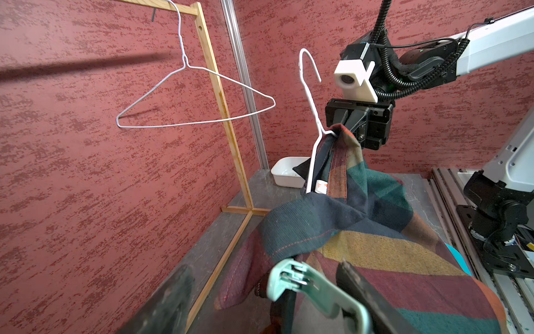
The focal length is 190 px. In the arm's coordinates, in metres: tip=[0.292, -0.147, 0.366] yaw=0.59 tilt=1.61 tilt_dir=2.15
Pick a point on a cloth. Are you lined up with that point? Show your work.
Cloth: pixel (381, 239)
Where the gripper would land if lowered vertically: (271, 293)
Gap right in the picture ~ 0.118 m
Gap up in the picture ~ 0.104 m
Picture right, in the arm's axes = (cos(yaw), sin(yaw)) = (cos(0.59), sin(0.59)) = (0.831, 0.556)
Picture up, in the arm's axes = (-sin(yaw), cos(yaw)) = (-0.556, 0.831)
Move = gap right * picture right + gap up * picture up = 0.118 * (0.831, 0.556) + 0.104 * (-0.556, 0.831) = (0.040, 0.152) m
Goal = tip + move = (0.292, -0.147) + (0.040, 0.152) = (0.332, 0.005) m
Length of the move = sqrt(0.040**2 + 0.152**2) = 0.157 m
Lined up (within 0.02 m)? 0.157 >= 0.02, so no
